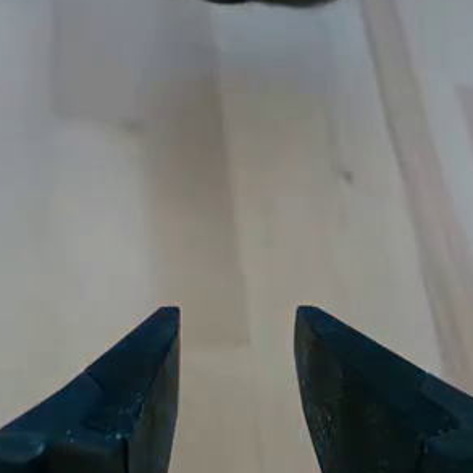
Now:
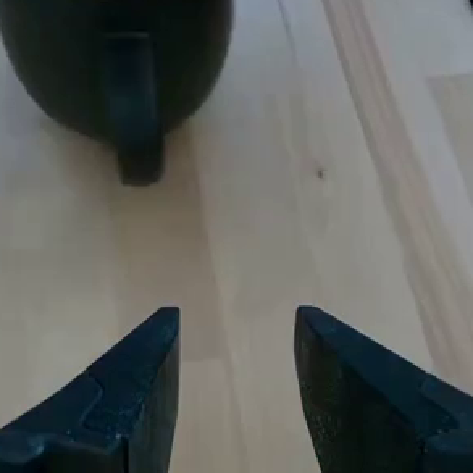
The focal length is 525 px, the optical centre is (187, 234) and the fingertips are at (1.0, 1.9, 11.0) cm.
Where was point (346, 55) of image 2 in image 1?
[379, 60]
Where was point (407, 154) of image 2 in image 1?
[432, 162]
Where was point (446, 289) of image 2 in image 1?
[460, 297]
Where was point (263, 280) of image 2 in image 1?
[286, 279]
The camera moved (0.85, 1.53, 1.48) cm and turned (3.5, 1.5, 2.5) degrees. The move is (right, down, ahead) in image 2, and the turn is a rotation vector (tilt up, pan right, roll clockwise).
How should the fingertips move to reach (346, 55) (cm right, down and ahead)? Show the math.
Same point in image 1: (379, 60)
Lens distortion: small
Corrected for the turn = (379, 60) rotated by (-3.5, -1.5, -2.5) degrees = (353, 89)
Disparity in y = 89 - 55 = 34 px
Pixels from centre = 89 - 234 = -145 px
Depth = (focal length · move down - pixels from centre · move ahead) / disparity = (525 · 1.53 - (-145) · 1.48) / 34 = (803.25 - (-214.6)) / 34 = 1017.85 / 34 = 29.9 cm
Right of the camera = (x - centre x) · depth / focal length = (346 - 187) · 29.9 / 525 = 9.1 cm
Down from the camera = (y - centre y) · depth / focal length = (55 - 234) · 29.9 / 525 = -10.2 cm
Offset = (right, down, depth) - fingertips = (9.1, -10.2, 29.9) - (1.0, 1.9, 11.0) = (8.1, -12.1, 18.9) cm
If I closed now, would that point be between the fingertips? no
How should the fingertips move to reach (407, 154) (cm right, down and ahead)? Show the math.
Same point in image 1: (432, 162)
Lens distortion: small
Corrected for the turn = (432, 162) rotated by (-3.5, -1.5, -2.5) degrees = (411, 185)
Disparity in y = 185 - 154 = 31 px
Pixels from centre = 185 - 234 = -49 px
Depth = (focal length · move down - pixels from centre · move ahead) / disparity = (525 · 1.53 - (-49) · 1.48) / 31 = (803.25 - (-72.52)) / 31 = 875.77 / 31 = 28.3 cm
Right of the camera ≈ 12.0 cm
Down from the camera ≈ -4.4 cm
Offset = (right, down, depth) - fingertips = (12.0, -4.4, 28.3) - (1.0, 1.9, 11.0) = (11.0, -6.3, 17.3) cm
If I closed now, would that point be between the fingertips? no
